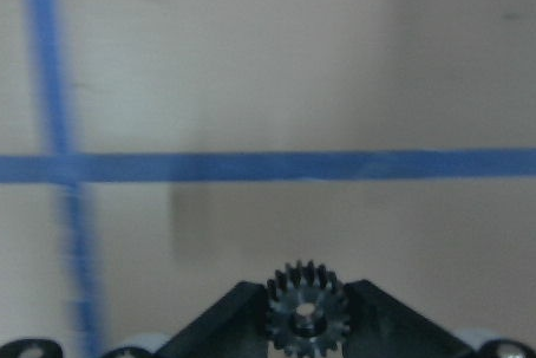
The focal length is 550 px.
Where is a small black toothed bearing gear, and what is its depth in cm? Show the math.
Position in the image: (308, 319)
Endpoints: (269, 310), (346, 310)
Size in the image = 346 - 269 = 77 px
Physical size ≈ 1.8 cm
Depth = focal length * physical size / size in the image = 550 * 1.8 / 77 = 12.9 cm
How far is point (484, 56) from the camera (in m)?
0.19
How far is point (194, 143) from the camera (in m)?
0.19
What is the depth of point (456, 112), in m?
0.19
